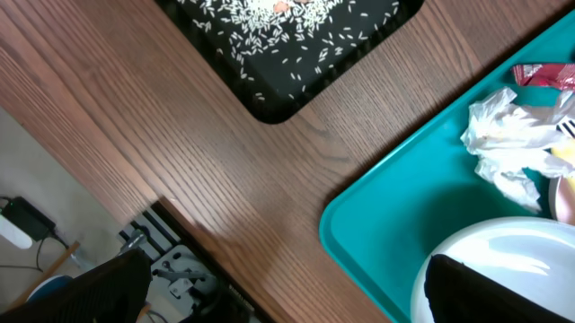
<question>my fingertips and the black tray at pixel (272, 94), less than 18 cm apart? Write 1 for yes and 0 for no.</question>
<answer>0</answer>
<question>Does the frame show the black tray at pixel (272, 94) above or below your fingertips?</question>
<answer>The black tray at pixel (272, 94) appears above the fingertips in the frame.</answer>
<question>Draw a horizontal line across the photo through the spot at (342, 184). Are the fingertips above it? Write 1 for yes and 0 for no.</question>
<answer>0.</answer>
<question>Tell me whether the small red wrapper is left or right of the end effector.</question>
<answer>With the gripper as reference, the small red wrapper sits to the right.</answer>
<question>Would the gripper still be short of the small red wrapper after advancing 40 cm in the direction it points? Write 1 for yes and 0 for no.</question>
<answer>0</answer>
